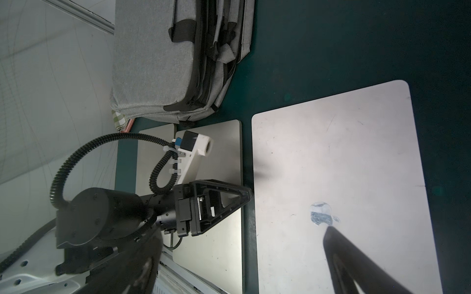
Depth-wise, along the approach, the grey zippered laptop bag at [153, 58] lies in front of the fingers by 33.9 centimeters.
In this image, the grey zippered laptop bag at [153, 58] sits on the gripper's left.
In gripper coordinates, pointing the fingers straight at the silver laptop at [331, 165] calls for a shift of 13.2 centimeters right and 4.3 centimeters down.
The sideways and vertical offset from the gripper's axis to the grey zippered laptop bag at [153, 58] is 18.9 centimeters left and 8.3 centimeters up.
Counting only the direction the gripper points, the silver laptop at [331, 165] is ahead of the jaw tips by 13.7 centimeters.
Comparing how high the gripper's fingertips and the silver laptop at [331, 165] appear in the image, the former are lower.
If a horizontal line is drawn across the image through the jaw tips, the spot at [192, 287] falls below it.
